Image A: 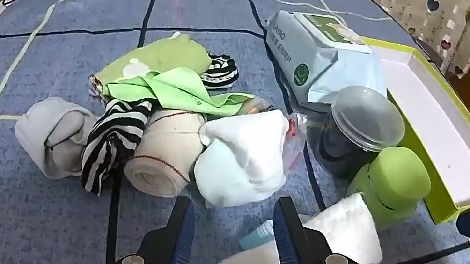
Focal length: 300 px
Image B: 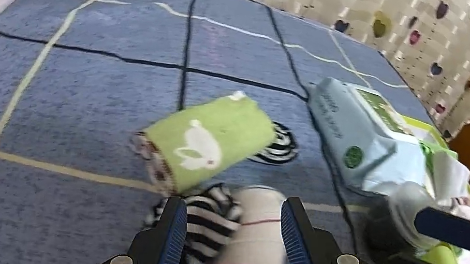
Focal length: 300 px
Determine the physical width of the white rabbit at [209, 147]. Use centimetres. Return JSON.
{"estimate_cm": 3.1}

